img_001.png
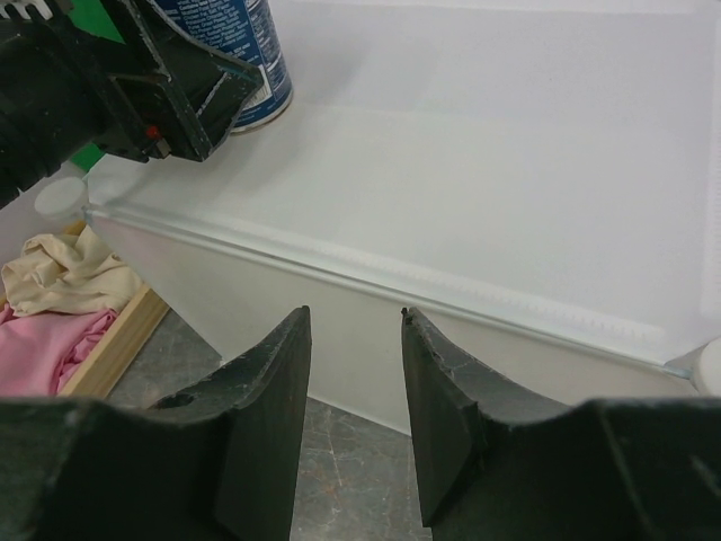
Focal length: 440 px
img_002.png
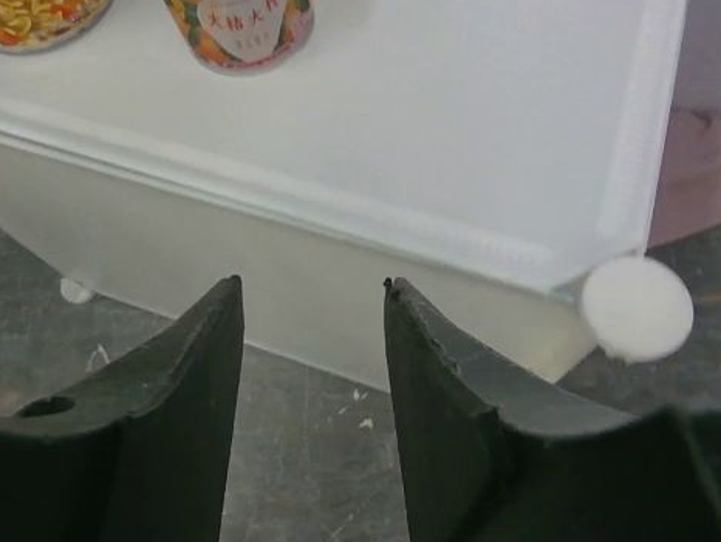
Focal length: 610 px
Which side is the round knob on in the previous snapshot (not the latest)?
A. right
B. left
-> B.
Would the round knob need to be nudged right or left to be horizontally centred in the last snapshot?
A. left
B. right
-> A.
